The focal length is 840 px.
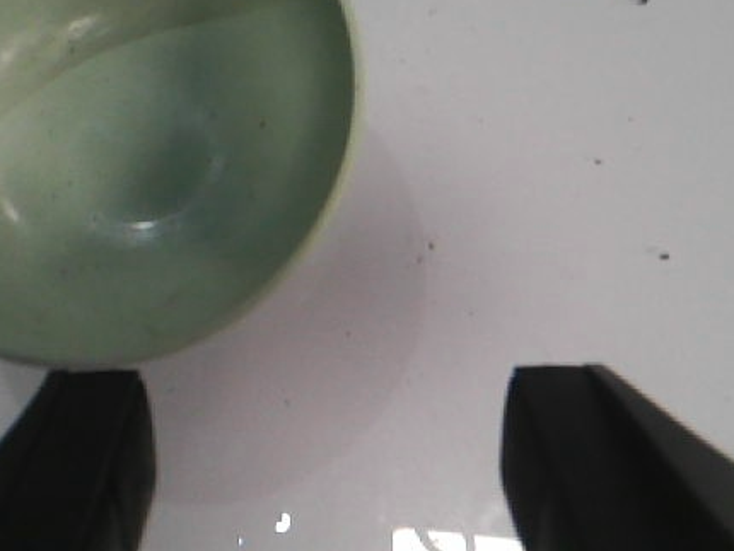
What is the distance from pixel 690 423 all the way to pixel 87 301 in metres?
0.181

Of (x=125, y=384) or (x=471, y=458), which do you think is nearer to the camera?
(x=125, y=384)

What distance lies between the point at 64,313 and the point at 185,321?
3.5cm

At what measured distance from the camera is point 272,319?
25.8 centimetres

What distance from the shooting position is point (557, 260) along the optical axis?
0.868 feet

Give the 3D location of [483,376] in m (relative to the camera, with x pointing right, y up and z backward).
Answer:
(0.035, -0.030, -0.260)

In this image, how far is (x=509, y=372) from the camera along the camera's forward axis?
0.261 metres

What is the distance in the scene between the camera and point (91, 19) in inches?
10.19

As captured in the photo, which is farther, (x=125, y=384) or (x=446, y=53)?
(x=446, y=53)

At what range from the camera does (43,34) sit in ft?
0.829

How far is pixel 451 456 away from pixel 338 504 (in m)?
0.036

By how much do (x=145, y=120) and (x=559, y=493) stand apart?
0.202m

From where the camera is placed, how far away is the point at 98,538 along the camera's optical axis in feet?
0.286

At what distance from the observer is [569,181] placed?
10.50 inches

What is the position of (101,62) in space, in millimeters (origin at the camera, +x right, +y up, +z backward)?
(-86, 69, -263)

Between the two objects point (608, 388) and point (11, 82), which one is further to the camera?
point (11, 82)

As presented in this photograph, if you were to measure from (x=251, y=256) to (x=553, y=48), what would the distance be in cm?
11.8

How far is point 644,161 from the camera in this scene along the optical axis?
269 millimetres

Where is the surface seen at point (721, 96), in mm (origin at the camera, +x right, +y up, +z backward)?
(112, 57, -272)

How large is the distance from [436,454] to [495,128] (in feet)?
0.335

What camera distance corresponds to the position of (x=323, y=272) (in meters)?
0.261
